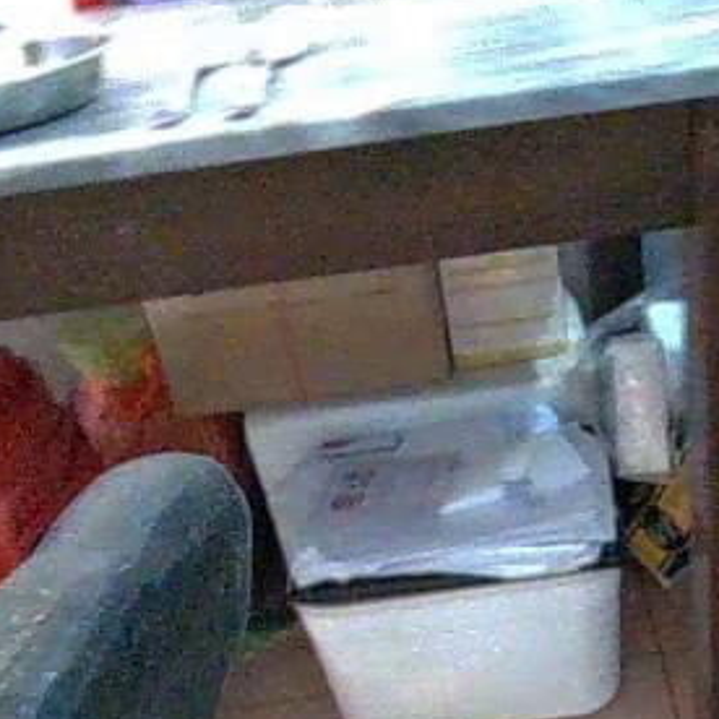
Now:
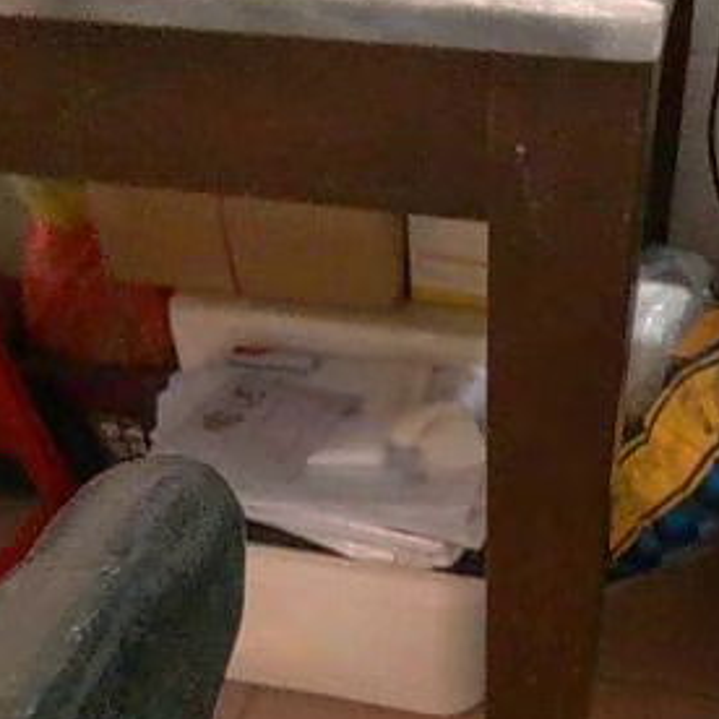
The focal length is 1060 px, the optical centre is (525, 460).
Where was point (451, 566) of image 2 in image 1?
[596, 562]
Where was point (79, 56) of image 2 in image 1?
[395, 166]
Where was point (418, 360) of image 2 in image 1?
[485, 415]
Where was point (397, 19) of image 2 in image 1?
[656, 85]
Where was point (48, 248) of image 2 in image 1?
[109, 408]
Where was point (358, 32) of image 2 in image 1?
[627, 100]
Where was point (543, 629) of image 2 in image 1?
out of view
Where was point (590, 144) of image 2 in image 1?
out of view
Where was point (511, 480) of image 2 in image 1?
out of view
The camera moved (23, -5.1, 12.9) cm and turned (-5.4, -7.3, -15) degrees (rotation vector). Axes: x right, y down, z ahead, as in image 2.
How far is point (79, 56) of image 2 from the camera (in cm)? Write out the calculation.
In image 1: (395, 166)
Lens distortion: small
Corrected for the turn = (395, 166) rotated by (5.4, 7.3, 15) degrees = (623, 50)
Parallax in x = 623 - 79 = 544 px
Pixels from centre = 623 - 525 = 98 px
Depth = (focal length * move right - pixels from centre * move ahead) / parallax = (1060 * 23 - 98 * 12.9) / 544 = (24380 - 1264.2) / 544 = 23115.8 / 544 = 42.5 cm
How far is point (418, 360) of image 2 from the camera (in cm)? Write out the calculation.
In image 1: (485, 415)
Lens distortion: small
Corrected for the turn = (485, 415) rotated by (5.4, 7.3, 15) degrees = (645, 324)
Parallax in x = 645 - 418 = 227 px
Pixels from centre = 645 - 525 = 120 px
Depth = (focal length * move right - pixels from centre * move ahead) / parallax = (1060 * 23 - 120 * 12.9) / 227 = (24380 - 1548) / 227 = 22832 / 227 = 100.6 cm
